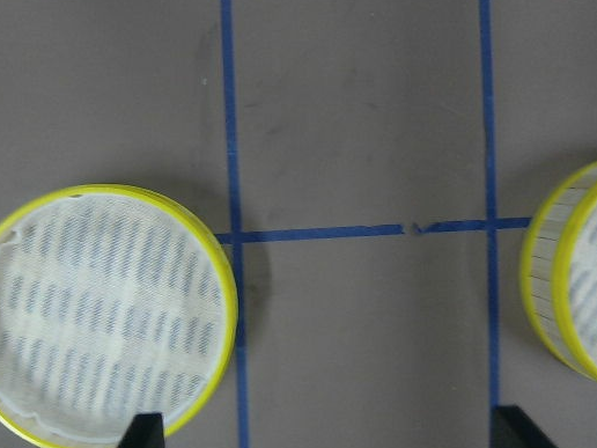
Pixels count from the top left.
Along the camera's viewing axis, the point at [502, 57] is 495 mm out.
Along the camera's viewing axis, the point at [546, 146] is 504 mm out.
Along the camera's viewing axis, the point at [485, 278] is 506 mm out.
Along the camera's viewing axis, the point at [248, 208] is 485 mm out.
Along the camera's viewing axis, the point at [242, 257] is 487 mm out.
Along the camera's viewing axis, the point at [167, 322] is 460 mm out.
